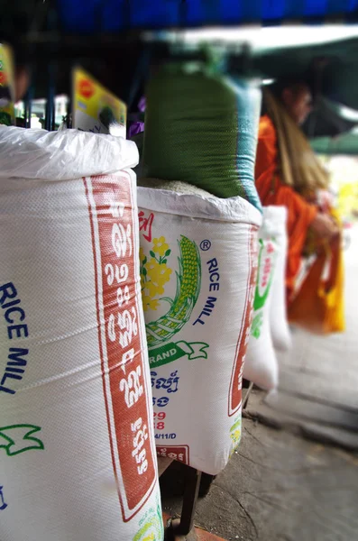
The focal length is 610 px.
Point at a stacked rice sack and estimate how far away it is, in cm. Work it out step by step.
Pixel: (197, 315)
Opposite edges: (192, 187), (200, 469)
Apparent span = √((200 − 192)² + (469 − 187)²) = 282 px
Physical span ≈ 65.1 cm
Distance = focal length × physical span ÷ apparent span = 610 × 65.1 ÷ 282 = 140.8 cm
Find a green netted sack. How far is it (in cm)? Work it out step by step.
Pixel: (203, 130)
Opposite edges: (163, 67), (255, 206)
Apparent span = √((255 − 163)² + (206 − 67)²) = 167 px
Physical span ≈ 36.2 cm
Distance = focal length × physical span ÷ apparent span = 610 × 36.2 ÷ 167 = 132.2 cm
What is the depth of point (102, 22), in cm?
98.9
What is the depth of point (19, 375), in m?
1.102
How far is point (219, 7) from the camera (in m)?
0.987
